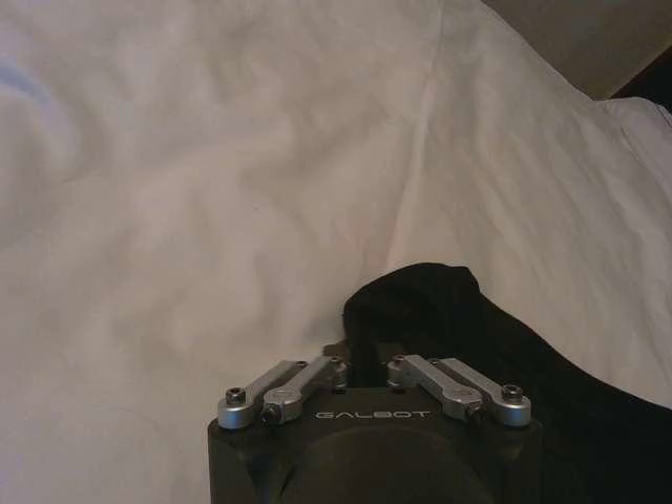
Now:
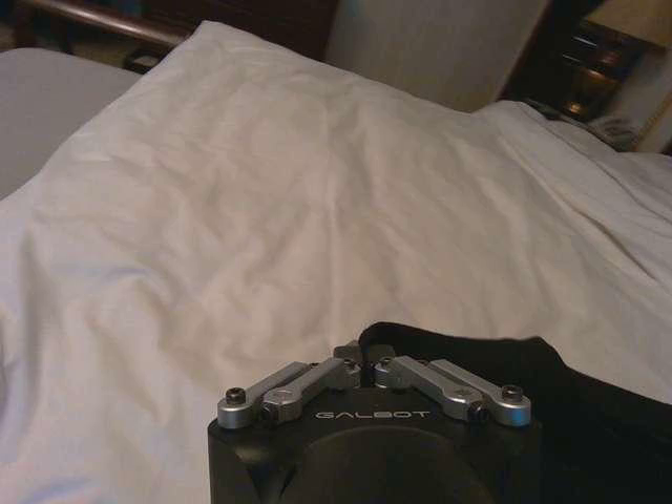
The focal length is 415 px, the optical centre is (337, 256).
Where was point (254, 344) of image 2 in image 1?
[207, 318]
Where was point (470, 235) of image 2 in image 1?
[595, 245]
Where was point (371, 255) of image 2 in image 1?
[461, 222]
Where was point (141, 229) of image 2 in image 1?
[82, 21]
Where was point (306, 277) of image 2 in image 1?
[350, 219]
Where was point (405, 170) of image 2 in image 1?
[523, 124]
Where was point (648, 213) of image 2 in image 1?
out of view
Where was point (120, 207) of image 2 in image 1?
out of view
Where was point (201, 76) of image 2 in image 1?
out of view
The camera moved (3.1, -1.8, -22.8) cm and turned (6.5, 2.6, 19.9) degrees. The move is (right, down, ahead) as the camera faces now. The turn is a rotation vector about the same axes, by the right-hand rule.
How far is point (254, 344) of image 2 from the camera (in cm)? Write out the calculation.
Same point in image 1: (207, 318)
Lens distortion: small
With the camera's turn undone = (207, 318) rotated by (-6.5, -2.6, -19.9) degrees = (221, 414)
Shift in y = 414 - 344 = 70 px
Pixels from centre = 414 - 256 = 158 px
Depth = (focal length * move down - pixels from centre * move ahead) / shift = (415 * (-1.8) - 158 * (-22.8)) / 70 = (-747 - (-3602.4)) / 70 = 2855.4 / 70 = 40.8 cm
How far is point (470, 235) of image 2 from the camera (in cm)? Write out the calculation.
Same point in image 1: (595, 245)
Lens distortion: small
With the camera's turn undone = (595, 245) rotated by (-6.5, -2.6, -19.9) degrees = (558, 210)
Shift in x = 558 - 470 = 88 px
Pixels from centre = 558 - 337 = 221 px
Depth = (focal length * move right - pixels from centre * move ahead) / shift = (415 * 3.1 - 221 * (-22.8)) / 88 = (1286.5 - (-5038.8)) / 88 = 6325.3 / 88 = 71.9 cm
